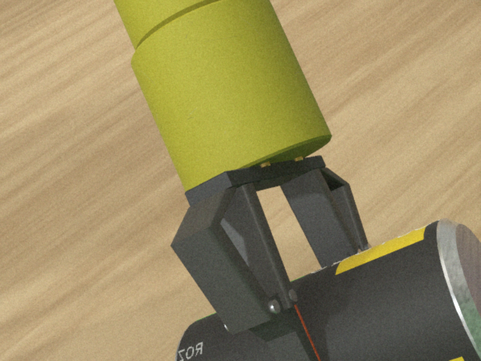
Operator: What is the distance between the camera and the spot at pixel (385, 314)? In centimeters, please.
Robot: about 24 centimeters
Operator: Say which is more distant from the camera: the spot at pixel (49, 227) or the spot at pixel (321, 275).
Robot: the spot at pixel (49, 227)
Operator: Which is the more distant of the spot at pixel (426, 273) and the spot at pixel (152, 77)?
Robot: the spot at pixel (152, 77)
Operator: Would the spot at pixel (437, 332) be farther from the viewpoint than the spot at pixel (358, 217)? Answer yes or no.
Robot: no
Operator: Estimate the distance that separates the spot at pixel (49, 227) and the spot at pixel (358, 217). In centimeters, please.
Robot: about 19 centimeters
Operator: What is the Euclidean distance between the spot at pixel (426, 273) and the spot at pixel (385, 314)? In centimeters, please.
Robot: about 2 centimeters
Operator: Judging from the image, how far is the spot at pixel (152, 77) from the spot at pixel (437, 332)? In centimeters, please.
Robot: about 14 centimeters
